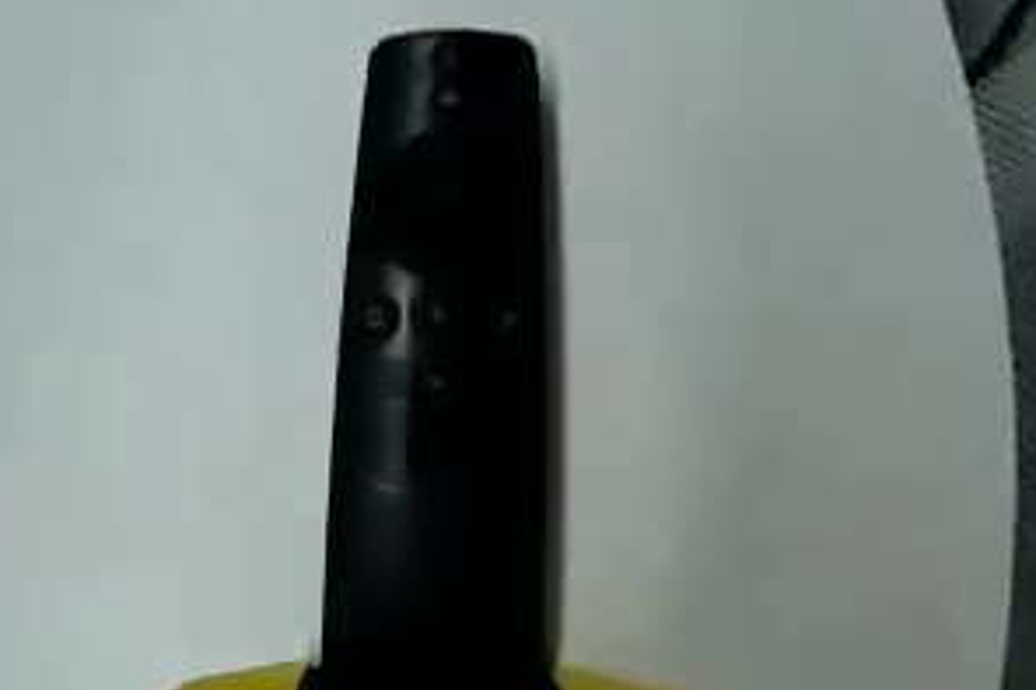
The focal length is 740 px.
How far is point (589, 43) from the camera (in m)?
0.175
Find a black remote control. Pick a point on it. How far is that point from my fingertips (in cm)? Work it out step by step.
Where the fingertips would meet: at (426, 584), depth ~ 12.4 cm
Black remote control: at (432, 688), depth ~ 10.8 cm
Ahead = object depth - fingertip depth = 10.8 - 12.4 = -1.6 cm
Right of the fingertips ~ 0.1 cm
Down from the fingertips ~ 1.2 cm
Total distance = sqrt(ahead**2 + right**2 + down**2) = sqrt((-1.6)**2 + 0.1**2 + 1.2**2) = 2.0 cm
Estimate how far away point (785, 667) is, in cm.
12.4
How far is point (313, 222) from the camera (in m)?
0.161
